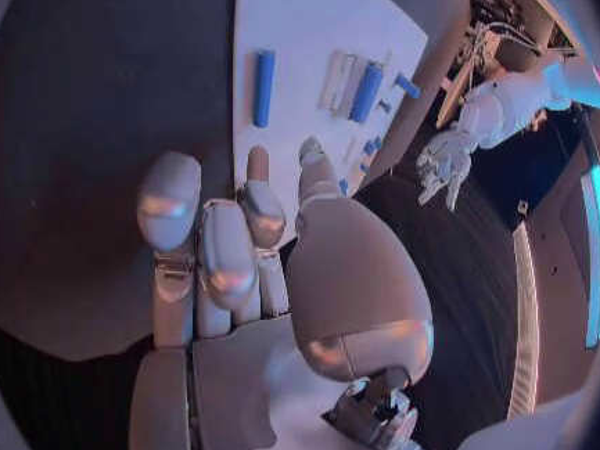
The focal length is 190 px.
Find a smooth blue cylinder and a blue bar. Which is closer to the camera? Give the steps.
Smooth blue cylinder: at (265, 57), depth: about 11.3 cm
Blue bar: at (402, 81), depth: about 25.1 cm
Comparison: 11.3 < 25.1
Closer: smooth blue cylinder
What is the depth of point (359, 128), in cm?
29.4
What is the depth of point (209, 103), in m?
0.126
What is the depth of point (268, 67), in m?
0.118
